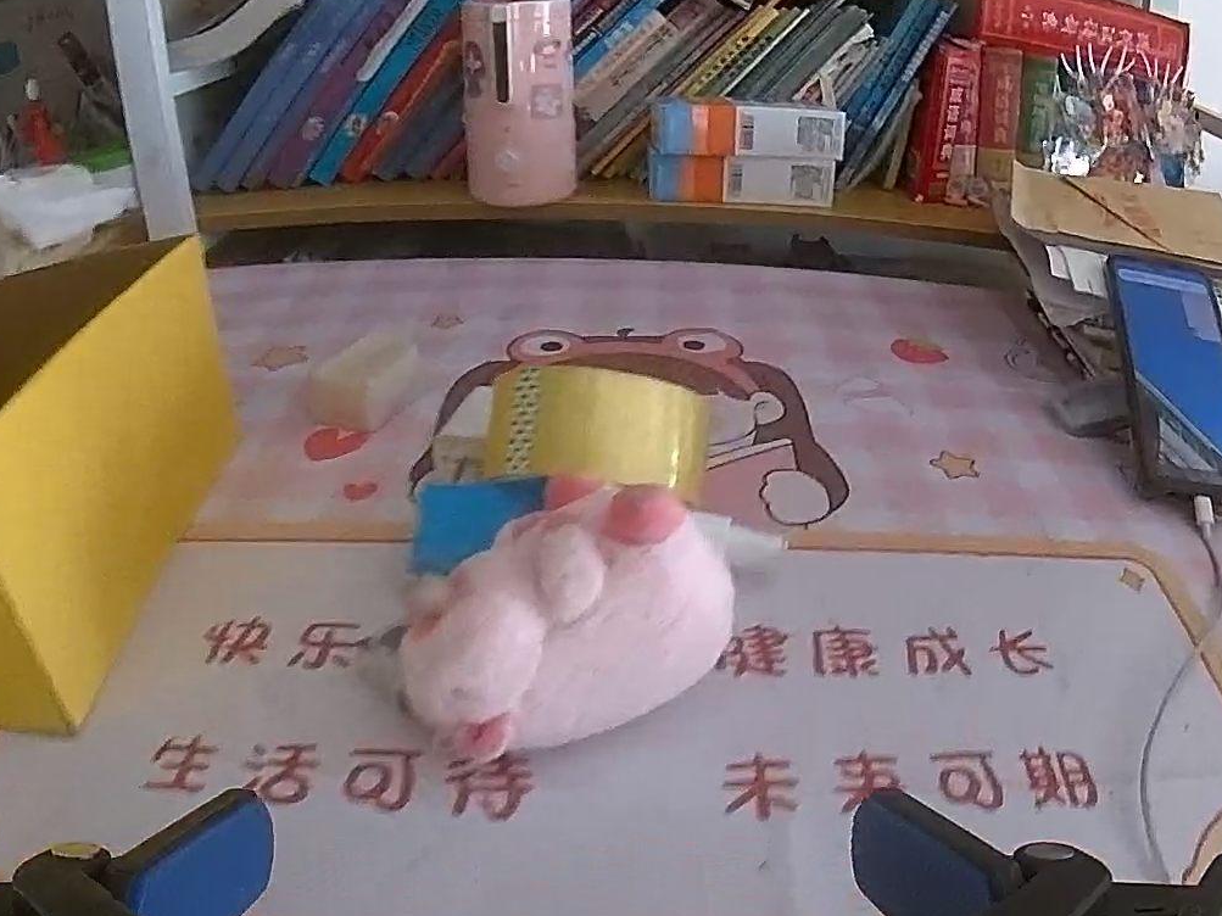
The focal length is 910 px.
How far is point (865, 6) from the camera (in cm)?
64.4
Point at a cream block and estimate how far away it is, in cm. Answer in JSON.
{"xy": [364, 374], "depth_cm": 46.2}
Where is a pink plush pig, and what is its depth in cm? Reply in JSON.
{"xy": [578, 624], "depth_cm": 27.0}
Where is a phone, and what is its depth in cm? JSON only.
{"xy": [1181, 374], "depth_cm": 41.4}
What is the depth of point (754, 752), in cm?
30.0
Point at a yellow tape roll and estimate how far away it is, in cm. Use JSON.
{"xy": [602, 429], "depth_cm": 33.1}
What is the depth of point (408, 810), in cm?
28.5
